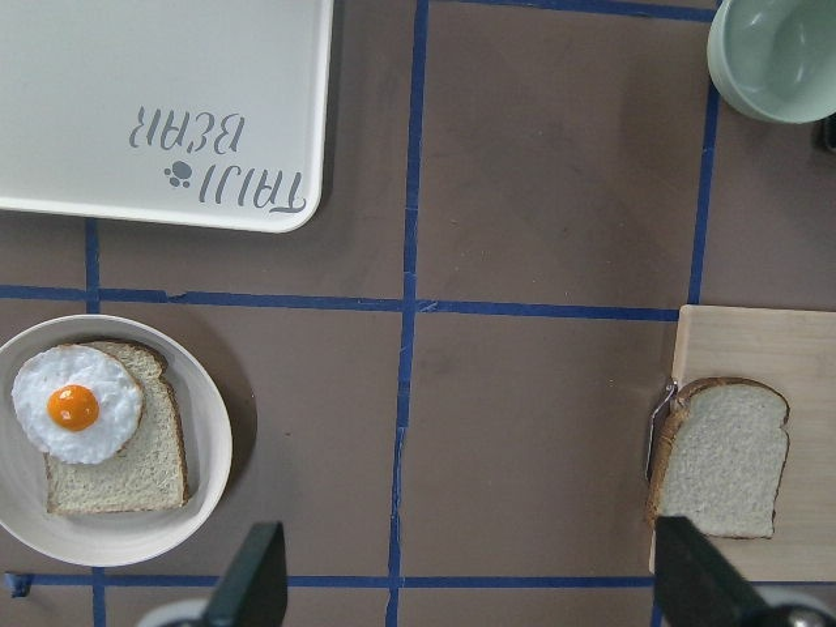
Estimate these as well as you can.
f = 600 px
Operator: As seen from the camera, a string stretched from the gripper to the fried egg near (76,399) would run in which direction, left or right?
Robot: Left
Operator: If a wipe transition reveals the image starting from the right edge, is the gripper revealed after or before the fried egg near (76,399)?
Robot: Before
